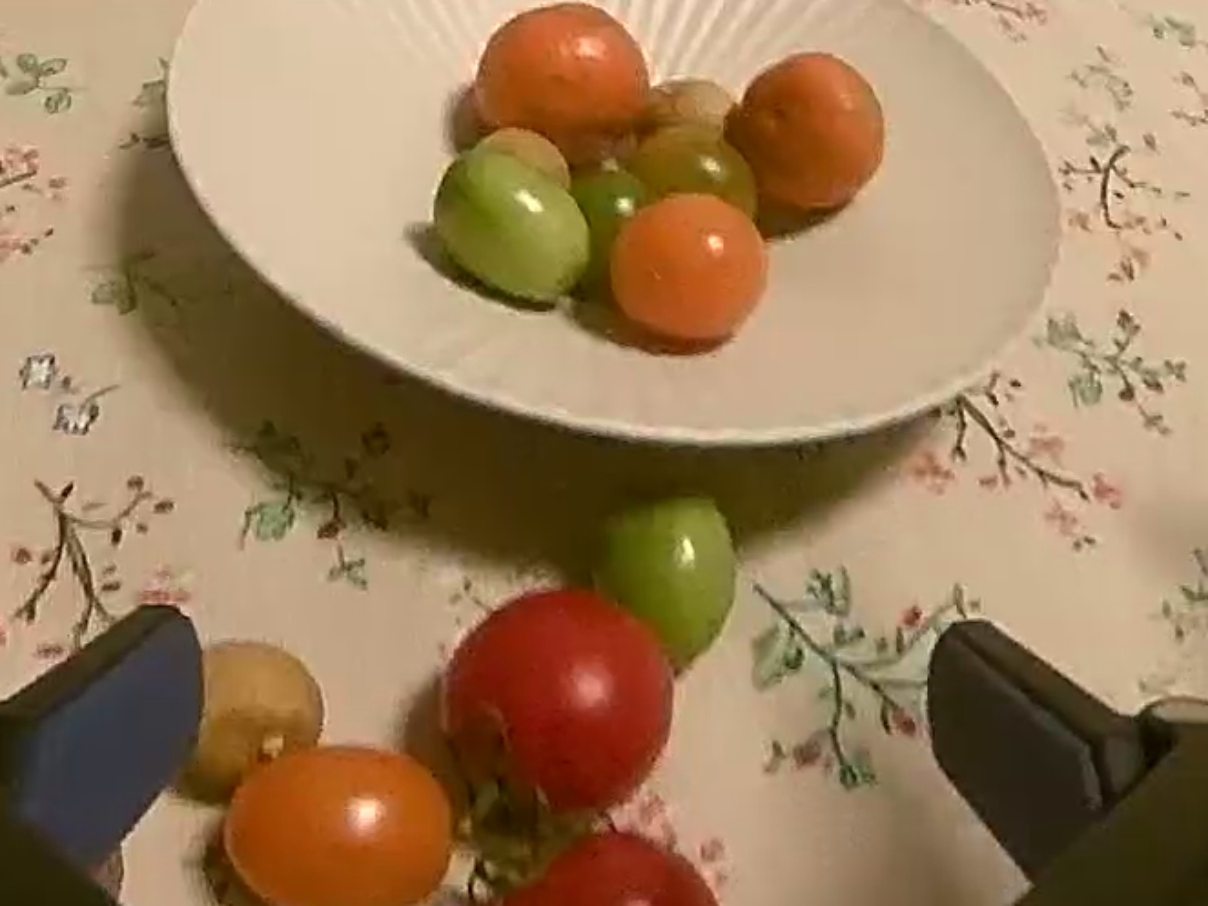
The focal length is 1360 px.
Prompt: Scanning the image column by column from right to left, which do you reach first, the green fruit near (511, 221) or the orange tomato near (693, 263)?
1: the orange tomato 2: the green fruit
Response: 1

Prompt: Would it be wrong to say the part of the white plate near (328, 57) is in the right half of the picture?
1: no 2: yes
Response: 2

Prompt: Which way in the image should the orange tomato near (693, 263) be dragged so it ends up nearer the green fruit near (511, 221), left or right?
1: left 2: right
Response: 1

